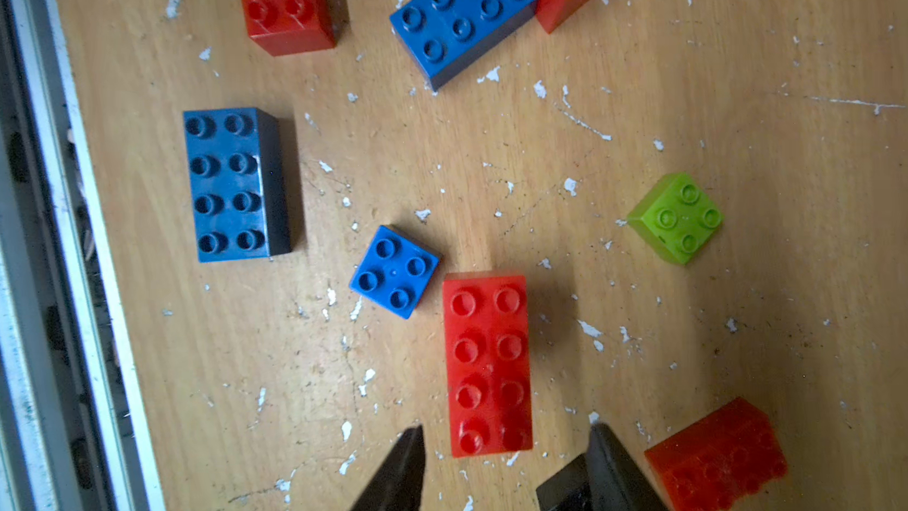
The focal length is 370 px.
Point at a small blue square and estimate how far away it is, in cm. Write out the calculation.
Pixel: (395, 271)
Edge pixels: (377, 304), (411, 241)
Size in the image = √((411 − 377)² + (304 − 241)²) = 72 px
True size ≈ 3.1 cm
Depth = focal length × true size / size in the image = 370 × 3.1 / 72 = 15.9 cm
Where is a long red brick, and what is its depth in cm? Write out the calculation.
Pixel: (487, 363)
Edge pixels: (483, 276), (493, 454)
Size in the image = √((493 − 483)² + (454 − 276)²) = 178 px
True size ≈ 6.2 cm
Depth = focal length × true size / size in the image = 370 × 6.2 / 178 = 12.9 cm
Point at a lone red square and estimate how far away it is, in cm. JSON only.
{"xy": [284, 3], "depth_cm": 15.8}
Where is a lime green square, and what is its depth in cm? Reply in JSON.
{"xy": [677, 217], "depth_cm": 17.5}
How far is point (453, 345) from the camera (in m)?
0.131
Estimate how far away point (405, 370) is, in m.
0.191
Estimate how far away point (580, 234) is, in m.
0.194
